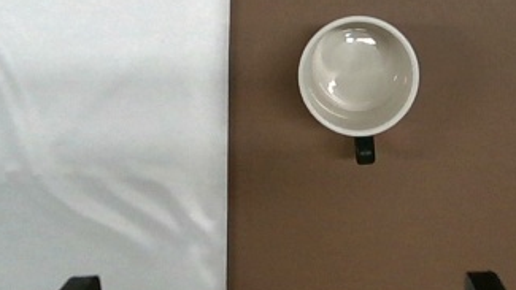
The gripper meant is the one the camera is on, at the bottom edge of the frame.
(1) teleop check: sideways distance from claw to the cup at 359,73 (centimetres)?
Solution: right: 4.6 centimetres
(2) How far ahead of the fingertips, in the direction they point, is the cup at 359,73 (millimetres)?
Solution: about 407 millimetres
